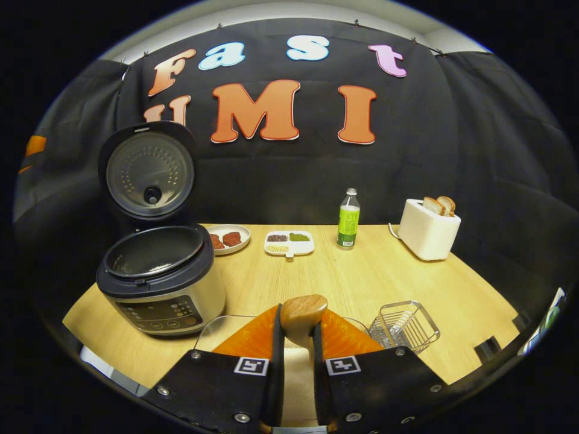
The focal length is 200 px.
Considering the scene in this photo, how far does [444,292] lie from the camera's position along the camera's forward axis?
1.043 feet

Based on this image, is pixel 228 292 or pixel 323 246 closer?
pixel 228 292

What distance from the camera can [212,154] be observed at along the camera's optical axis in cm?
73.2

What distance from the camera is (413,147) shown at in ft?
2.197

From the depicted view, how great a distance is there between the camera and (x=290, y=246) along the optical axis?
598 millimetres

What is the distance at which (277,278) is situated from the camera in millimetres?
449

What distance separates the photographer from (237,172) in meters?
0.761

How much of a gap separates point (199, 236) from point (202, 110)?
68.1 centimetres

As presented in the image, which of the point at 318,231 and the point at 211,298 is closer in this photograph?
the point at 211,298

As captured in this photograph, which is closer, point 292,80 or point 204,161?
point 292,80

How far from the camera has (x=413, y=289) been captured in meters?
0.357

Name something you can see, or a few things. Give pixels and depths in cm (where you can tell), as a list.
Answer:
- toaster (429, 231): 43.9 cm
- wooden spoon (304, 309): 10.8 cm
- green bottle (349, 225): 55.4 cm
- divided white tray (288, 242): 62.3 cm
- rice cooker (161, 283): 19.8 cm
- wire chopstick holder (406, 326)

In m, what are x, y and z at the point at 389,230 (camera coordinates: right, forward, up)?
(0.412, 0.713, -0.062)

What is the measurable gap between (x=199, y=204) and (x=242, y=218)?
219mm

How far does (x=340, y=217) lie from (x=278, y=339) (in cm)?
51.1

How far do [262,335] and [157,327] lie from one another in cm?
25.5

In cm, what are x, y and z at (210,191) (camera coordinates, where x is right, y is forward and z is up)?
(-35.2, 79.7, 12.7)

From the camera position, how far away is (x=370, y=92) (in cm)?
59.6
